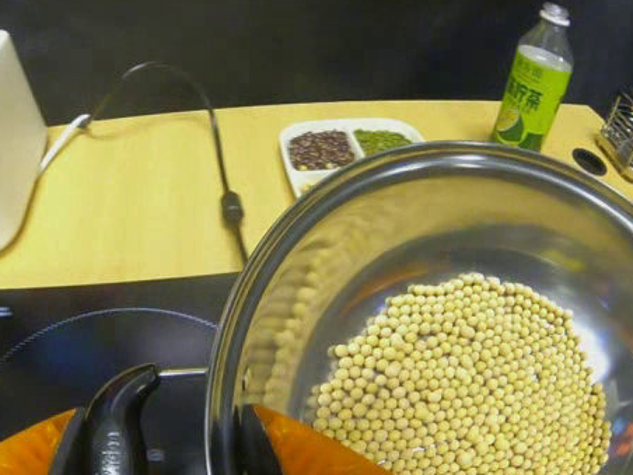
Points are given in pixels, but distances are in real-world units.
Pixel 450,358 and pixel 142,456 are 157 millimeters apart.
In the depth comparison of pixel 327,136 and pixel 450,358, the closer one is pixel 450,358.
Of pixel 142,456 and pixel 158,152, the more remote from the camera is pixel 158,152.
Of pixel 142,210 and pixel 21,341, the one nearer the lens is pixel 21,341.
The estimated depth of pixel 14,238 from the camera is 324 millimeters.
